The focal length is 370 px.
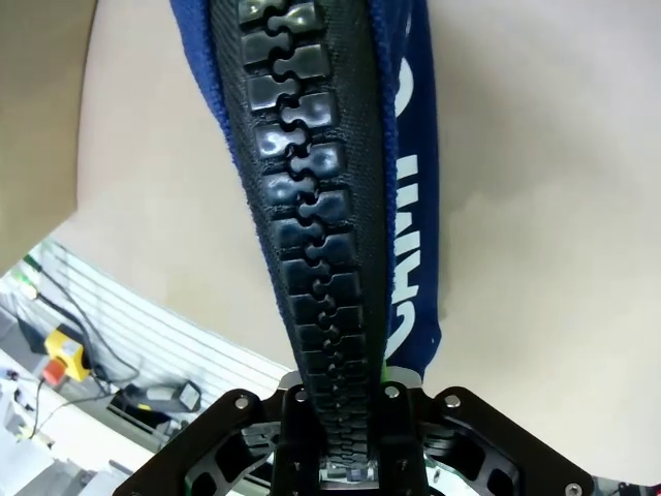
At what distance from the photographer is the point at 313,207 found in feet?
0.21

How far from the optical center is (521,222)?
0.15 metres

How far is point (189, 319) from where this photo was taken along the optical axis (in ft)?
0.80

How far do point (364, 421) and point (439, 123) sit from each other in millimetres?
111

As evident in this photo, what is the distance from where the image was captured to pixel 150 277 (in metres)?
0.23

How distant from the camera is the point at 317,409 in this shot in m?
0.09

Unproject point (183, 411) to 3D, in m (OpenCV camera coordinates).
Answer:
(-0.236, 0.250, 0.537)

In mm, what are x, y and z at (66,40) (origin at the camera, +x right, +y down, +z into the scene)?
(-127, -103, 127)

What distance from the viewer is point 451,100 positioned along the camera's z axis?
0.435 ft

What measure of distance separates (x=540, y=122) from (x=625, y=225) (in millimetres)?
70

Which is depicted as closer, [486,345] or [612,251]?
[612,251]

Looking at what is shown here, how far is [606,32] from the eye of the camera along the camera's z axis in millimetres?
99

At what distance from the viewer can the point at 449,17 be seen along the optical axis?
11.5 cm

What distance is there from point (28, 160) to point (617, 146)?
276mm

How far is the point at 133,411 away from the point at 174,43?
0.68 m

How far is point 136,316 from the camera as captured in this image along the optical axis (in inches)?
19.18

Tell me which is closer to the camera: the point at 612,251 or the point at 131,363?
the point at 612,251

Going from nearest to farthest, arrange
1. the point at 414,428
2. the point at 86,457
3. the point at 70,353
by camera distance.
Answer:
the point at 414,428 → the point at 70,353 → the point at 86,457

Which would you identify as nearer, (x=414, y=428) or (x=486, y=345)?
(x=414, y=428)

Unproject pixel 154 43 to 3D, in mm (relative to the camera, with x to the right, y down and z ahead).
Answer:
(-81, -97, 140)

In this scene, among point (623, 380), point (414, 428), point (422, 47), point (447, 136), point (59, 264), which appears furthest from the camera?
point (59, 264)

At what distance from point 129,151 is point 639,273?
279mm
